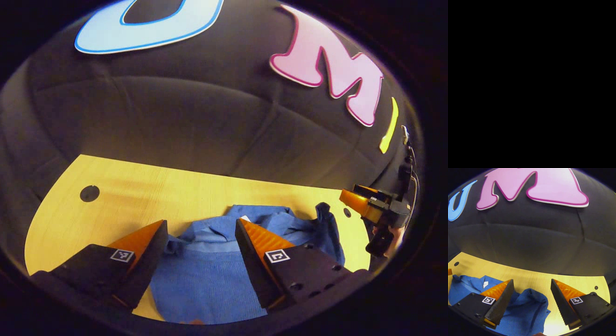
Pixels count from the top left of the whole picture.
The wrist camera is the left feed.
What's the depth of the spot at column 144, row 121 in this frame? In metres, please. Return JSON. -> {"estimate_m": 0.248}
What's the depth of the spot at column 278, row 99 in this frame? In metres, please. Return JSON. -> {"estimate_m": 0.226}
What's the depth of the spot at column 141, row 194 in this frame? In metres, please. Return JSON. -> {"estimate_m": 0.309}
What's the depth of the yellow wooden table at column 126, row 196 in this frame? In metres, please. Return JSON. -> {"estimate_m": 0.291}
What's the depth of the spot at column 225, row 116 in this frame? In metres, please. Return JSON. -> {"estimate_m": 0.255}
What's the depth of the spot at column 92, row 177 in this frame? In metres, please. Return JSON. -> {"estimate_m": 0.290}
